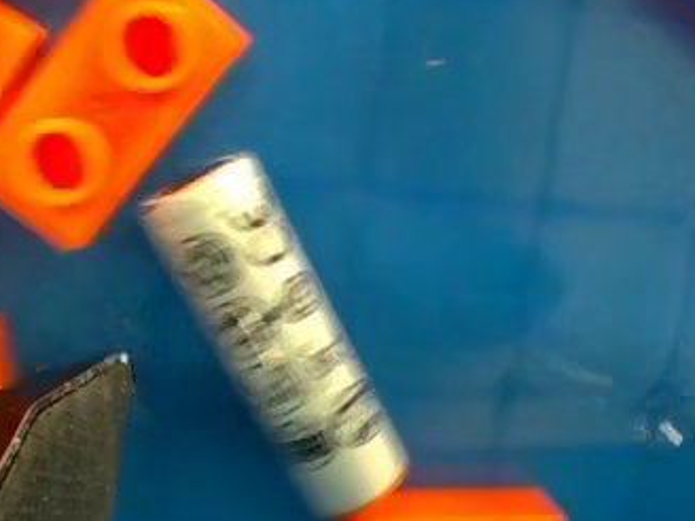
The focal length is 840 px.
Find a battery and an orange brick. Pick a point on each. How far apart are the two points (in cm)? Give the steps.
Battery: at (225, 238), depth ≈ 10.0 cm
Orange brick: at (149, 43), depth ≈ 9.3 cm
Difference across the image ≈ 2.2 cm
Depth difference = 10.0 - 9.3 = 0.7 cm
Distance = √(difference across the image² + depth difference²) = √(2.2² + 0.7²) = 2.3 cm
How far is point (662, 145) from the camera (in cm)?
11.7
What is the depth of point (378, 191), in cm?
11.3
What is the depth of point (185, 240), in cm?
10.0
